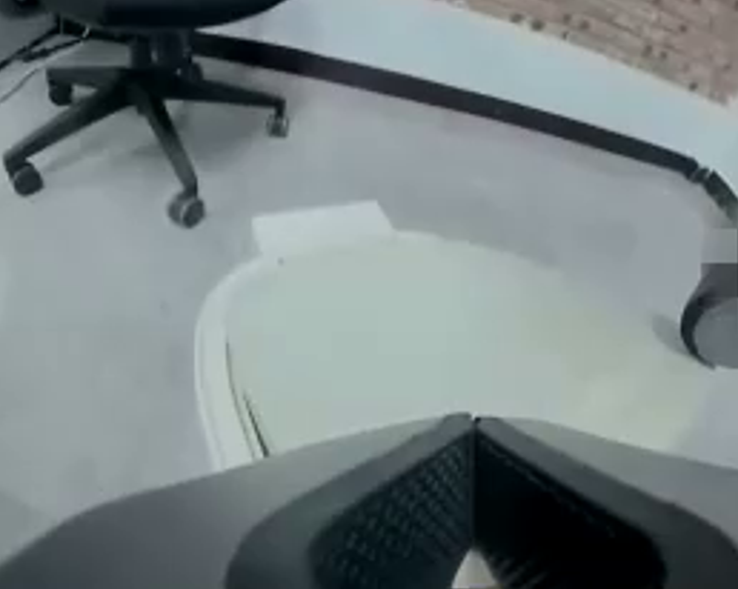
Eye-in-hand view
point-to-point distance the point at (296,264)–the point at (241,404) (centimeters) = 10.1
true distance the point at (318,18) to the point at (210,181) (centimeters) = 69.8
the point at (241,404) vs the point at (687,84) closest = point at (241,404)
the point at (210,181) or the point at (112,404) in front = point at (112,404)
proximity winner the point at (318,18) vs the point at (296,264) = point at (296,264)
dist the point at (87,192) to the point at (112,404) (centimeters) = 48.1
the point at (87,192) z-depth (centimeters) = 84.2
